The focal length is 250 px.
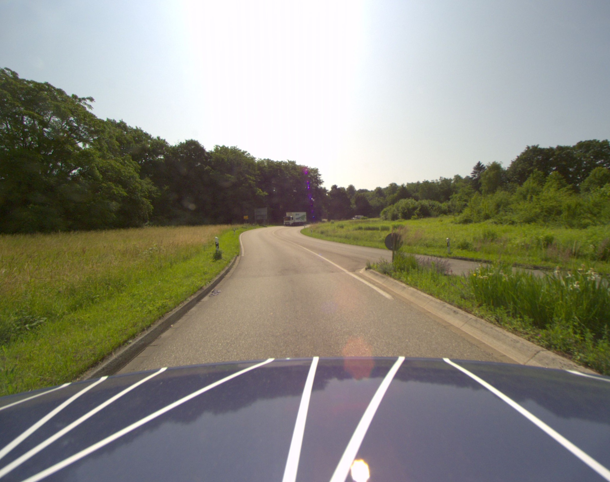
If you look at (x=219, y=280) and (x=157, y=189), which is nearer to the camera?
(x=219, y=280)

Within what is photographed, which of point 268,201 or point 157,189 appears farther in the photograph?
point 268,201

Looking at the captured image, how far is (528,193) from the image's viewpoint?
2529cm

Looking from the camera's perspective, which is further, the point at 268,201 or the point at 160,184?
the point at 268,201

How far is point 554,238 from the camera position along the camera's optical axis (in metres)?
14.2

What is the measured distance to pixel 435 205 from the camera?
160 ft

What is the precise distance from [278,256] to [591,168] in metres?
89.1

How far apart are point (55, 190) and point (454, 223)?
53803 mm

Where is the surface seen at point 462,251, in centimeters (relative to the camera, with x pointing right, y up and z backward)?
(919, -61, -1437)

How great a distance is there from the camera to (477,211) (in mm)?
27920

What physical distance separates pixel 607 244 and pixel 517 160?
265ft

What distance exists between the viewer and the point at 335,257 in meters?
13.7

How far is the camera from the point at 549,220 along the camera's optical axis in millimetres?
20049

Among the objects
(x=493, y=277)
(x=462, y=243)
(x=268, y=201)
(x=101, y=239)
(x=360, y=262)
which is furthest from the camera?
(x=268, y=201)

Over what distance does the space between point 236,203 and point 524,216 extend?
5992 cm

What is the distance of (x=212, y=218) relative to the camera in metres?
64.5

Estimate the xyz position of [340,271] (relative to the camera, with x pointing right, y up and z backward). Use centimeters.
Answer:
(133, -113, -948)

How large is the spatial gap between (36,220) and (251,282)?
32982mm

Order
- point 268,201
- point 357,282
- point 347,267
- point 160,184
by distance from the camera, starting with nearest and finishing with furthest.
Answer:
point 357,282, point 347,267, point 160,184, point 268,201

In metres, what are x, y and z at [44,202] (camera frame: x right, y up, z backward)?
(-31.70, 4.73, -32.24)

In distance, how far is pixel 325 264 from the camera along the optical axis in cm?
1112

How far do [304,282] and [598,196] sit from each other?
96.9 feet

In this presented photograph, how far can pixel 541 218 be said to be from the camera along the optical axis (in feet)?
67.3
